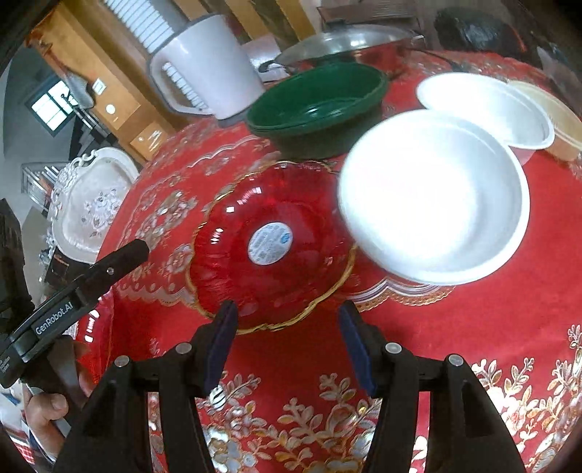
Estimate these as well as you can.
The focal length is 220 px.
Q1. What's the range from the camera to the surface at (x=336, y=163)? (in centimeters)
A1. 22.2 cm.

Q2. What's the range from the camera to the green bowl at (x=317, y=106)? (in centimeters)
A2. 28.4 cm.

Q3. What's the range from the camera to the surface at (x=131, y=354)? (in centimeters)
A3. 22.0 cm.

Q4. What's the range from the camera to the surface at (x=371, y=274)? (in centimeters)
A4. 15.4 cm.

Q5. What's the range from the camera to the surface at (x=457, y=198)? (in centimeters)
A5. 13.4 cm.

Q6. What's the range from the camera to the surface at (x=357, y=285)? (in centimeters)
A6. 15.5 cm.

